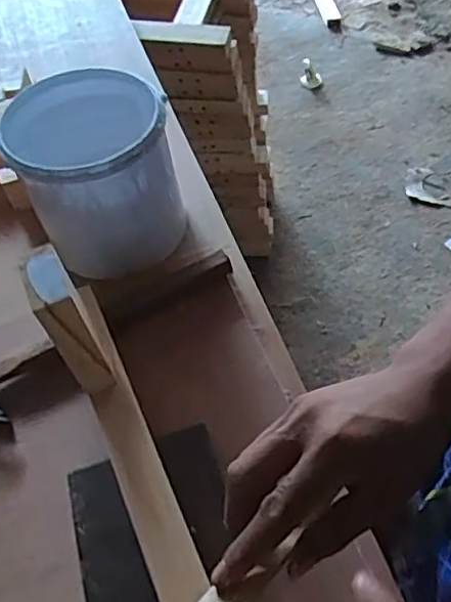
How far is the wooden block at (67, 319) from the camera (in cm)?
52.9
